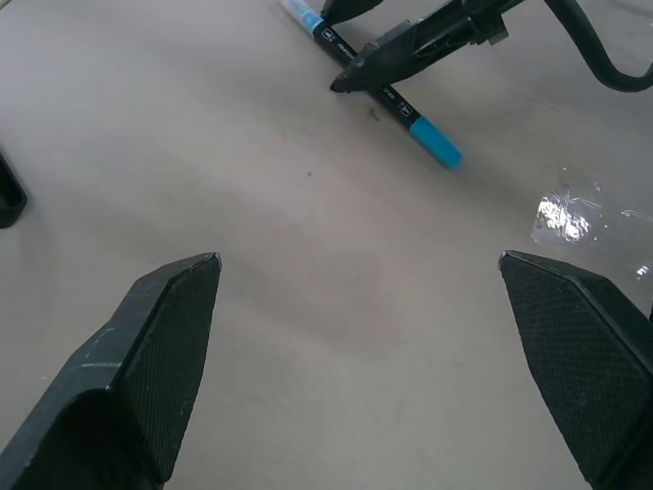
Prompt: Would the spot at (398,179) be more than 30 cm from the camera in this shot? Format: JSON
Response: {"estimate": false}

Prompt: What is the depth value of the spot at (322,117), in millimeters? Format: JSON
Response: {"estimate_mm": 211}

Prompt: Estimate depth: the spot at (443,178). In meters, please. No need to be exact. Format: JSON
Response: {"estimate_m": 0.21}

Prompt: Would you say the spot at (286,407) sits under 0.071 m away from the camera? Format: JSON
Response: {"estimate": false}

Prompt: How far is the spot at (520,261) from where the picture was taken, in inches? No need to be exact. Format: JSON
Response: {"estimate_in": 3}

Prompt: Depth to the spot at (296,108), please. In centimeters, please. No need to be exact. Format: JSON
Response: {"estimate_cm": 21}

